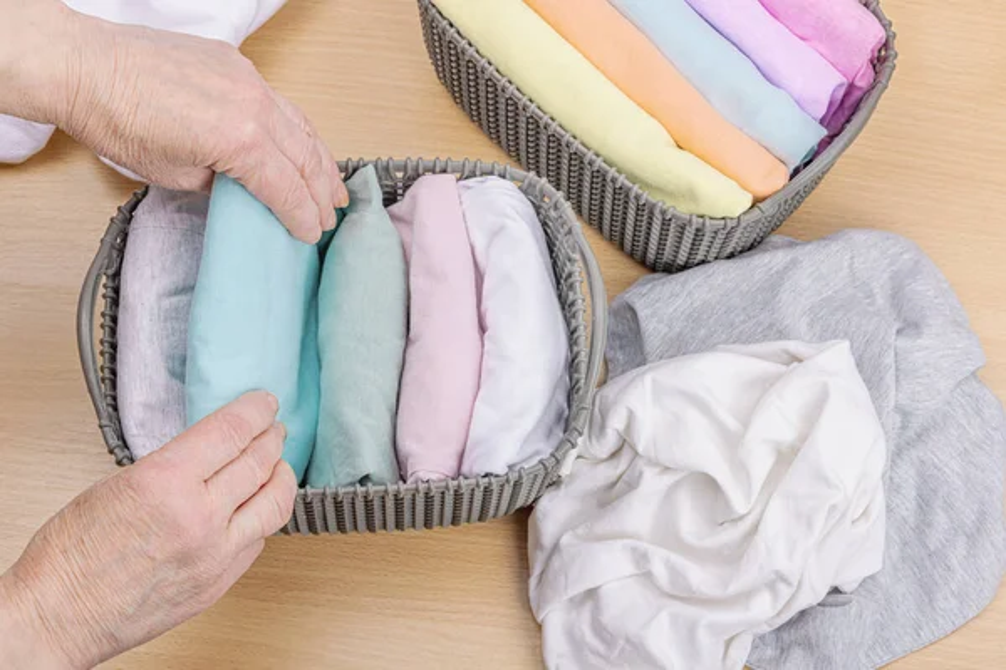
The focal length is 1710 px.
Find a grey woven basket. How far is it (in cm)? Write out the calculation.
Position in the image: (394, 496)
Opposite edges: (88, 376), (601, 365)
Span in the image = √((601 - 88)² + (376 - 365)²) = 513 px
Actual span ≈ 27.1 cm
Depth = focal length · actual span / span in the image = 1710 · 27.1 / 513 = 90.3 cm
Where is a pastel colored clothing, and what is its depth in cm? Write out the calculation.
Position in the image: (361, 344)
Opposite edges: (354, 481), (371, 166)
Span in the image = √((371 - 354)² + (481 - 166)²) = 315 px
Actual span ≈ 16.7 cm
Depth = focal length · actual span / span in the image = 1710 · 16.7 / 315 = 90.7 cm
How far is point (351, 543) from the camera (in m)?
0.955
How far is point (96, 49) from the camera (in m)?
0.847
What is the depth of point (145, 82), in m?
0.856
